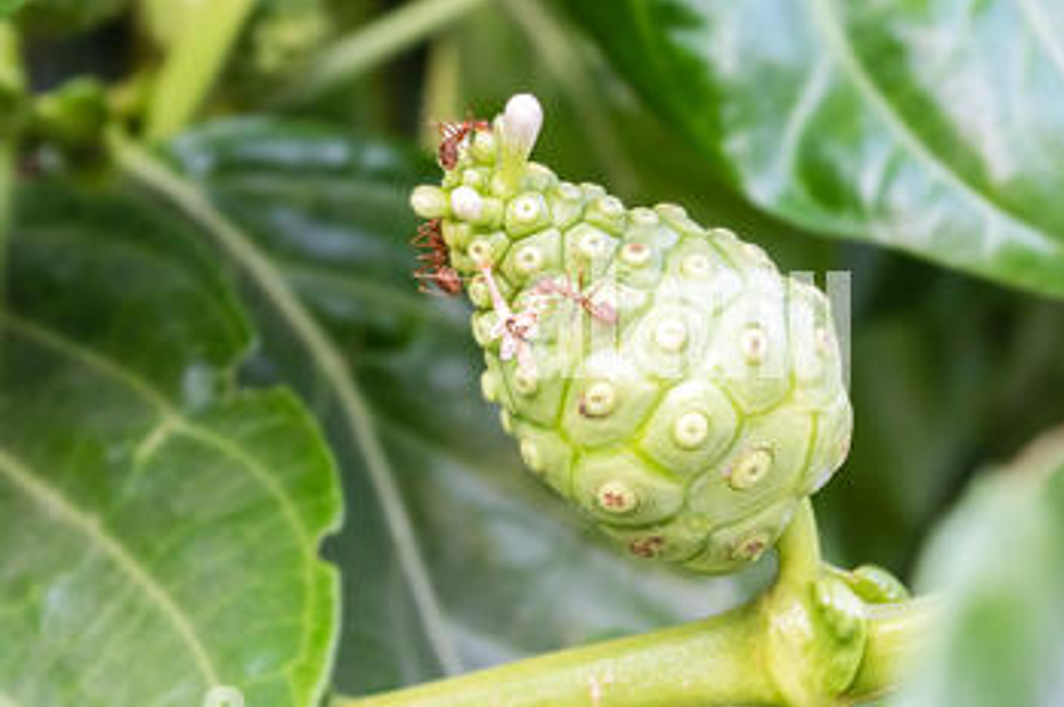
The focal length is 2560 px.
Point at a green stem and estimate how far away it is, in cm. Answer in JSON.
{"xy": [608, 696], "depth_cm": 23.9}
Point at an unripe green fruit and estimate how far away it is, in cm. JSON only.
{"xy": [644, 358], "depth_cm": 22.5}
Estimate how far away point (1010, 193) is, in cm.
30.6
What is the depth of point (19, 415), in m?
0.309
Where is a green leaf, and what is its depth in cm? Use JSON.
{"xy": [440, 464], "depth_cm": 33.3}
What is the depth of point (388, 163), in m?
0.358
